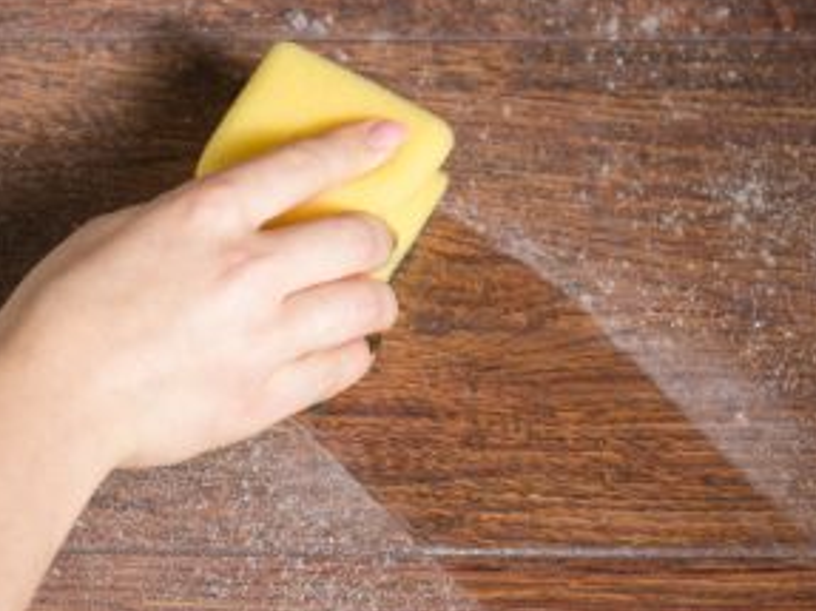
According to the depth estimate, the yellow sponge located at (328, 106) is 24.4 inches from the camera.
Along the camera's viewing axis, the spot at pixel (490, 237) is 26.2 inches out.
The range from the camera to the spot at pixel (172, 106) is 26.8 inches.
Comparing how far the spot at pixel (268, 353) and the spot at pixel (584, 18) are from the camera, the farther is the spot at pixel (584, 18).
